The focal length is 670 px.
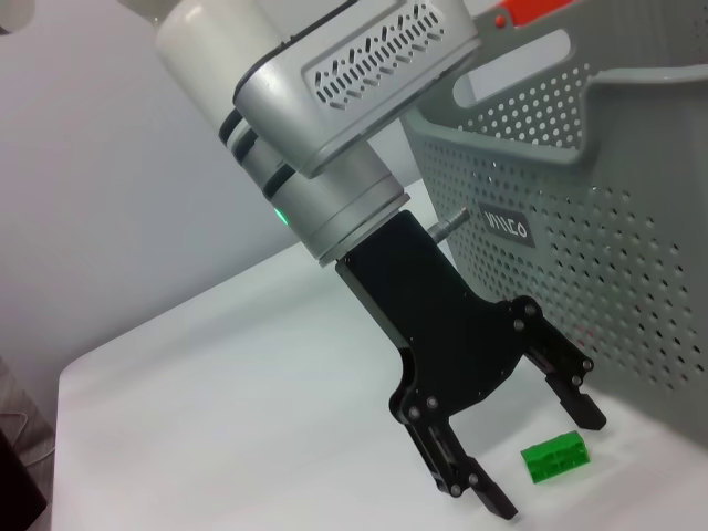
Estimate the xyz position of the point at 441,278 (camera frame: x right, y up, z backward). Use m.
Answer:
(0.039, -0.004, -0.319)

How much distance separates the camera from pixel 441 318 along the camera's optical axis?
318 millimetres

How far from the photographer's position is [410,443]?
0.422m

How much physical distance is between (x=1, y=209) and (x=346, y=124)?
625 mm

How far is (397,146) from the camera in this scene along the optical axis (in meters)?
0.886

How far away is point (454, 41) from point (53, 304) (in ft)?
2.197

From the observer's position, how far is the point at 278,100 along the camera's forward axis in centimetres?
27.0

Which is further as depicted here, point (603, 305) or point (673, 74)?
point (603, 305)

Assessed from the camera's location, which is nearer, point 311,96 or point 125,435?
point 311,96

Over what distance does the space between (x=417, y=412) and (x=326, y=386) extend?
21.4cm

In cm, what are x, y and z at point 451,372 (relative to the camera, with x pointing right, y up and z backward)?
(4.3, -4.9, -31.7)

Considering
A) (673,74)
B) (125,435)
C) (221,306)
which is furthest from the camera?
(221,306)

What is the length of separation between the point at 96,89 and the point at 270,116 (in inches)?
22.18

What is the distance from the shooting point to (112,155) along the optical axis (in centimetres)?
77.8

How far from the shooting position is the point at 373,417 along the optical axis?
46.0 centimetres

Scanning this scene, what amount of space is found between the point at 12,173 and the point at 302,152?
60.1 cm

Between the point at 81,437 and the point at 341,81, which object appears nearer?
the point at 341,81

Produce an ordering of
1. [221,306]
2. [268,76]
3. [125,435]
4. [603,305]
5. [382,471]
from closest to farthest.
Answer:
[268,76] < [603,305] < [382,471] < [125,435] < [221,306]

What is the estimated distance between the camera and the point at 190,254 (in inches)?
32.91

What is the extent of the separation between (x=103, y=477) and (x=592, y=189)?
43.5 cm

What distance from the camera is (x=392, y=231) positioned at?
12.47 inches

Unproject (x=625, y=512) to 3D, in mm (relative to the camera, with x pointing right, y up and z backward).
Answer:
(125, -116, -320)

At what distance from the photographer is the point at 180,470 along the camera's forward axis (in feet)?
1.630
